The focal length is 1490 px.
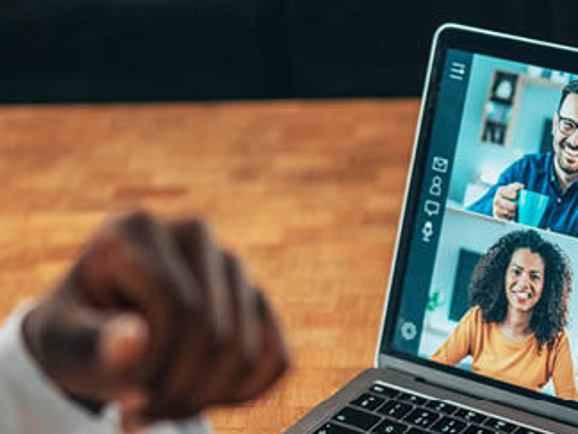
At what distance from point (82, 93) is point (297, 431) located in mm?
2058

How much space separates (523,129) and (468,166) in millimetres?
49

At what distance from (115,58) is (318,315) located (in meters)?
1.86

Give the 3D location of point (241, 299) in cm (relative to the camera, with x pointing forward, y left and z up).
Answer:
(70, 2, -4)

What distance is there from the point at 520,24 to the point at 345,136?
1377 millimetres

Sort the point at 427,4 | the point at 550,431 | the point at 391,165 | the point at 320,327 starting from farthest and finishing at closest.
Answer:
the point at 427,4 → the point at 391,165 → the point at 320,327 → the point at 550,431

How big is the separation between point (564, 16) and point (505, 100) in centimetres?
184

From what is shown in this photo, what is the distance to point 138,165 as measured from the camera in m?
1.51

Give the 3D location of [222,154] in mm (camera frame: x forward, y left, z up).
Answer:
(1517, 68, 64)

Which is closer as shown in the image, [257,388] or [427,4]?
[257,388]

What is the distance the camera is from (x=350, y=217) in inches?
54.4

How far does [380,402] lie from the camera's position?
3.38 ft

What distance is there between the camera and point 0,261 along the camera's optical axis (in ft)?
4.40

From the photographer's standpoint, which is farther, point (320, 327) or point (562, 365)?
point (320, 327)

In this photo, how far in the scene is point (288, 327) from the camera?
3.93 ft

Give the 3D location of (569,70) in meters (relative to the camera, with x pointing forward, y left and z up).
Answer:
(1.01, -0.19, 0.10)

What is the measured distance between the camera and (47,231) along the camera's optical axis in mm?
1395

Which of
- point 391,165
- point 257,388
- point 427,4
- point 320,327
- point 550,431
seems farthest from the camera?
point 427,4

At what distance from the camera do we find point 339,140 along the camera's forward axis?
5.03ft

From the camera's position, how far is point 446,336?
3.45 feet

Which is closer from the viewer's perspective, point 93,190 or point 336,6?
point 93,190

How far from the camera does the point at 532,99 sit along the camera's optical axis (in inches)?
40.6

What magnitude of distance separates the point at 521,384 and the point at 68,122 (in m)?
0.76
